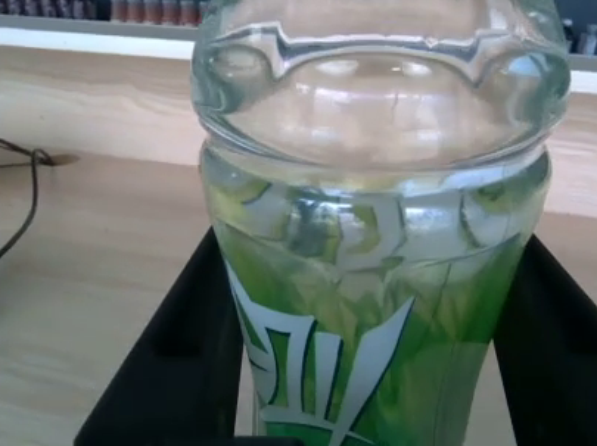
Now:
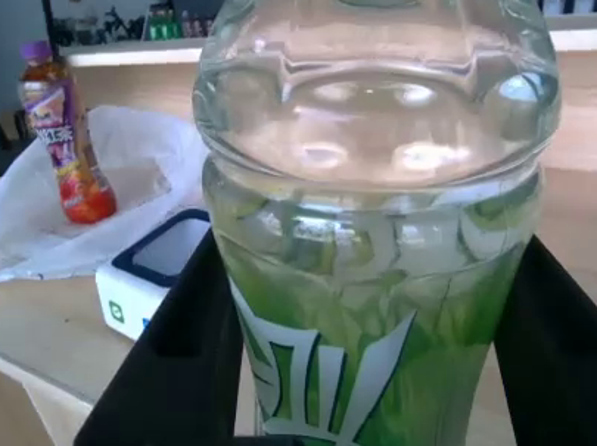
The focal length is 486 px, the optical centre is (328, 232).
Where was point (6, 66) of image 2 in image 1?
out of view
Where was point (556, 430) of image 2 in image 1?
on the gripper
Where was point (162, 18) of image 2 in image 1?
out of view
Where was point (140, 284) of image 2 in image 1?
out of view
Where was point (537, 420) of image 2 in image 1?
on the gripper
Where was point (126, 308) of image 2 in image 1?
out of view
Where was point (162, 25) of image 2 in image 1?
out of view
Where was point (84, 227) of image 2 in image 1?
out of view
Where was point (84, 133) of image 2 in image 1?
out of view
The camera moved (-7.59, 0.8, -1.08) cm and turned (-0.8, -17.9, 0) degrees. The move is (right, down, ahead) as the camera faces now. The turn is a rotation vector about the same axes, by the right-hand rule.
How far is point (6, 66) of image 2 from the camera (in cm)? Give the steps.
Same point in image 1: out of view, so can't triangulate
Depth ≈ 84.3 cm
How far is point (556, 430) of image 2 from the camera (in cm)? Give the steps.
Same point in image 1: it moves with the camera, so can't triangulate
Depth ≈ 7.8 cm
